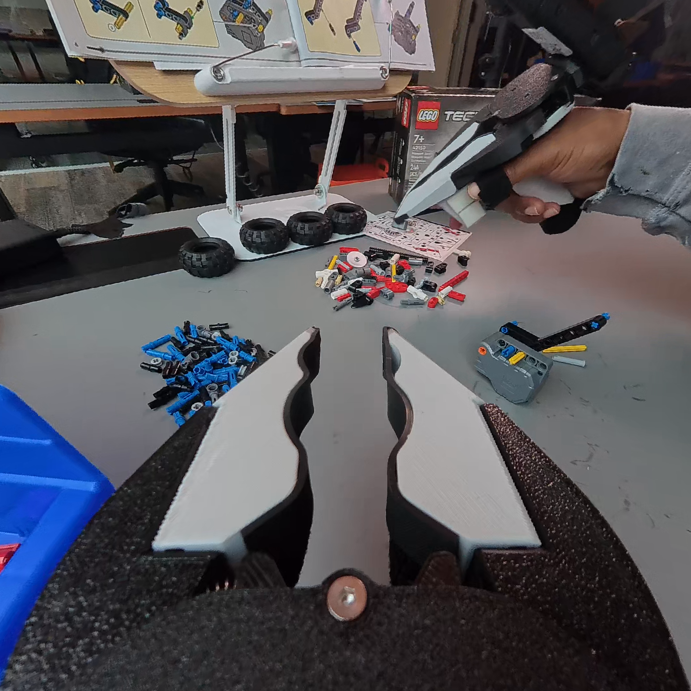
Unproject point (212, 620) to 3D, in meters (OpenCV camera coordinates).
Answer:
(-0.018, 0.038, 0.047)

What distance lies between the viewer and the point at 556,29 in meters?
0.246

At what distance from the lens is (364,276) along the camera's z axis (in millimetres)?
385

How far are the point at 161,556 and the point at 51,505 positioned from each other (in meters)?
0.125

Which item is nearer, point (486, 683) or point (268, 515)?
point (486, 683)

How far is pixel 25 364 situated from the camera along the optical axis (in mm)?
281

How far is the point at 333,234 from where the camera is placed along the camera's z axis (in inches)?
18.58

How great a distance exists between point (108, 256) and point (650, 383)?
550 millimetres

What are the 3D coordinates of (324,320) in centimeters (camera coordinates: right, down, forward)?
(-1.9, -2.1, 33.3)

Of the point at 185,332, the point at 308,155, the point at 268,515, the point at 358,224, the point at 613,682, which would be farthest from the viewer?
the point at 308,155

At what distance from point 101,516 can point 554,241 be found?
1.834ft

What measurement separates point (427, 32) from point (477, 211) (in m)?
0.295

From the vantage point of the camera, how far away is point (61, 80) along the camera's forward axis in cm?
278.2

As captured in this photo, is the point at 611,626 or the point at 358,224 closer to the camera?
the point at 611,626

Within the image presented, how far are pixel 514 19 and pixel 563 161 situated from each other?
0.100 metres

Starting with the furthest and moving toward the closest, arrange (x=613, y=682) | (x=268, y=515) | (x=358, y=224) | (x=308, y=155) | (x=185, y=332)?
(x=308, y=155) → (x=358, y=224) → (x=185, y=332) → (x=268, y=515) → (x=613, y=682)

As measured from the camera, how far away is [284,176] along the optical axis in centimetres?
206.1

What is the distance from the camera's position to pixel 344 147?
7.490ft

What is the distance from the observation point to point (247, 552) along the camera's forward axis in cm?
6.1

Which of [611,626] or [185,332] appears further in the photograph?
[185,332]

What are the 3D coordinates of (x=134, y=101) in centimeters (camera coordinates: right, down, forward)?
(-78.7, -90.4, 143.8)

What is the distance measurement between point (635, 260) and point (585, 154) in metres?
0.253

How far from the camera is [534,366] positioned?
0.239 metres
